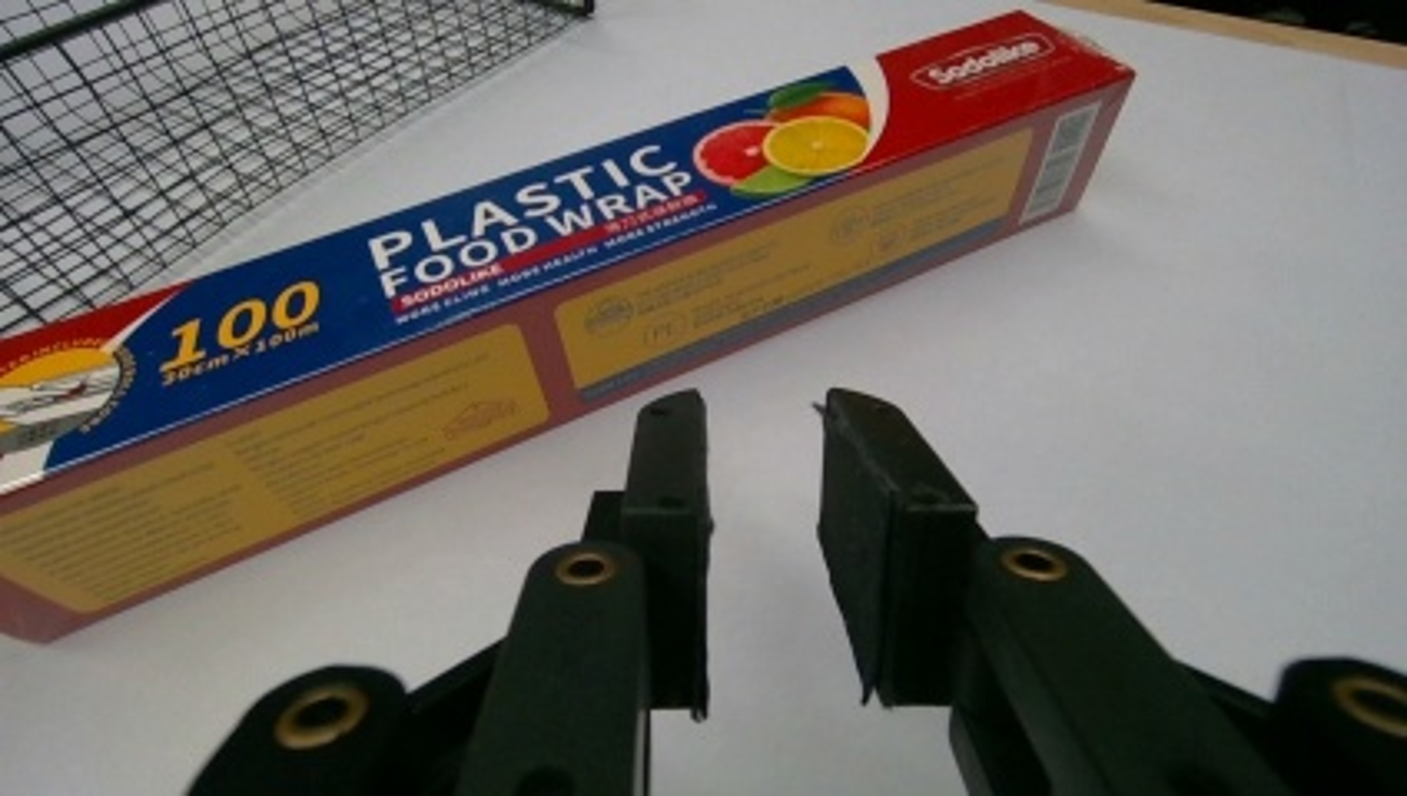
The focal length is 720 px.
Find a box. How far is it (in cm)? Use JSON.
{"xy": [220, 409], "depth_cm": 15.8}
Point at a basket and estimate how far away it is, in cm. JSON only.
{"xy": [184, 104], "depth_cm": 34.7}
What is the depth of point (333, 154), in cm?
31.4
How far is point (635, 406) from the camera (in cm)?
22.2
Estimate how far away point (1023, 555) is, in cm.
7.1
